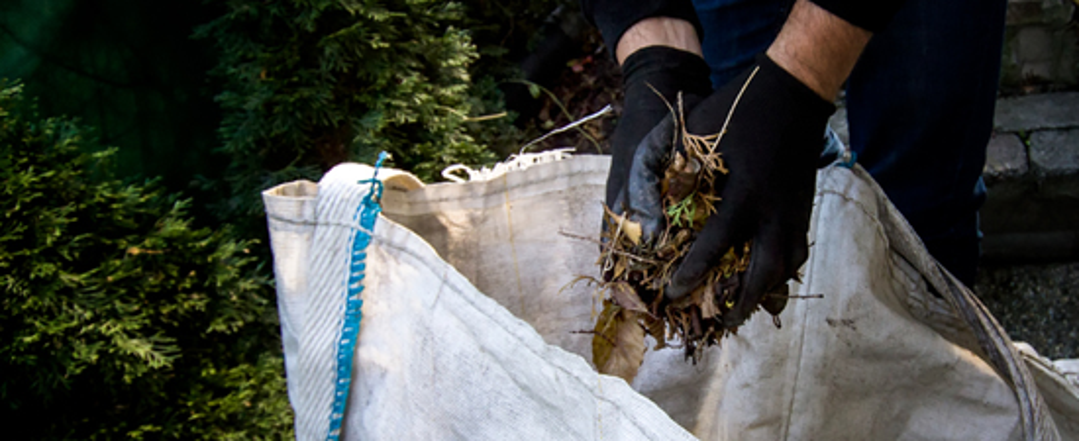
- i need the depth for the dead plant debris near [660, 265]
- I'd estimate 749 mm.
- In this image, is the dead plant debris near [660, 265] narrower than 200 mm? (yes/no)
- yes
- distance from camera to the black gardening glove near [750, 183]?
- About 717 mm from the camera.
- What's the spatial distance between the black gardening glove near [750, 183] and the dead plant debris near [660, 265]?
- Straight line: 95 mm.
